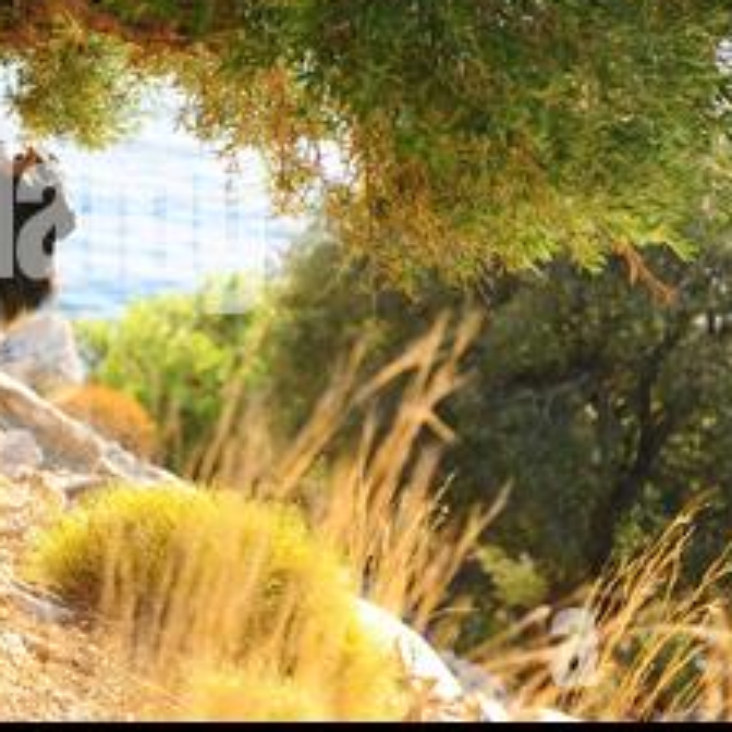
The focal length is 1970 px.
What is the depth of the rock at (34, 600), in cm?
791.0
